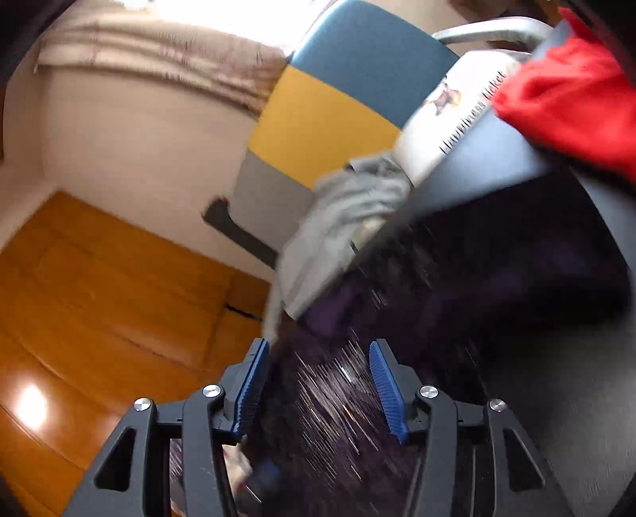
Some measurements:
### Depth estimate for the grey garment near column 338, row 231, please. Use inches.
28.3 inches

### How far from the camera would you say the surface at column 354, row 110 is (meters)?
0.671 meters

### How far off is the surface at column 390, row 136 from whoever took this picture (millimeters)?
695 millimeters

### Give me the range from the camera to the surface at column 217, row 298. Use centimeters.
134.9 centimeters

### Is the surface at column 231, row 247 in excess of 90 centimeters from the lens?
yes

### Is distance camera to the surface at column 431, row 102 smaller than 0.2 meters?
no

